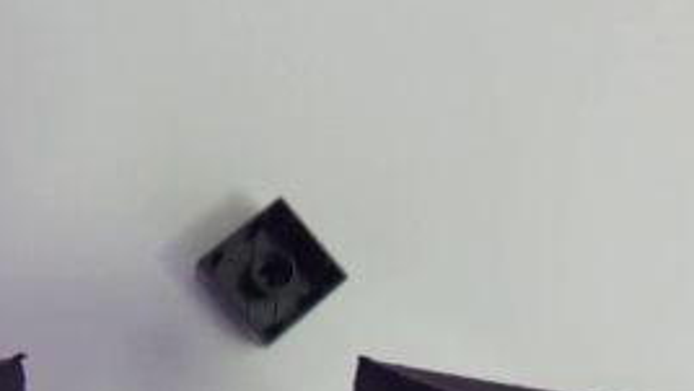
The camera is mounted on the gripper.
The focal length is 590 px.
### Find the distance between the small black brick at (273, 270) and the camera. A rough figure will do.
17 cm or so.

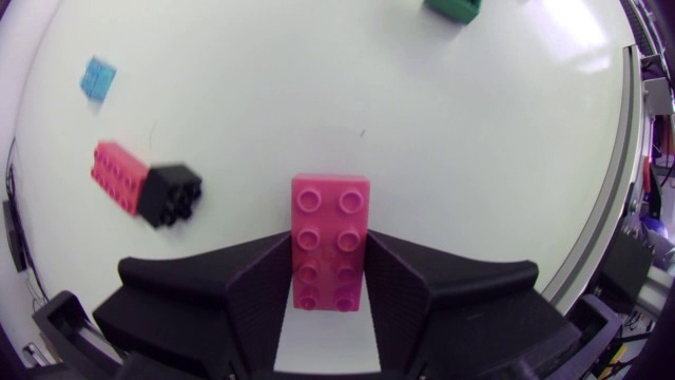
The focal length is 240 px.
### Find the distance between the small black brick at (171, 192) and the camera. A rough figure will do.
10 cm or so.

